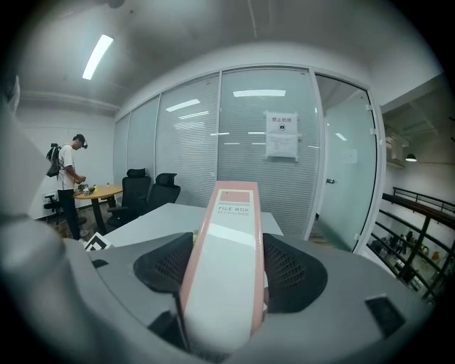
Determine whether the pink file box at (234,207) or pixel (169,166) is closer to the camera.
The pink file box at (234,207).
Determine whether pixel (156,227) or pixel (168,91) is closer to the camera.
Pixel (156,227).
Determine whether pixel (193,153) or pixel (271,144) is closer to the camera.
Pixel (271,144).
From this vantage point, how far off is pixel (213,126), in metres?
1.167 meters.
At what distance from the camera does pixel (167,177) appear, in metres?
1.218 meters.
How distant is the pink file box at (234,207) from pixel (167,177), in metres?
1.331 meters.
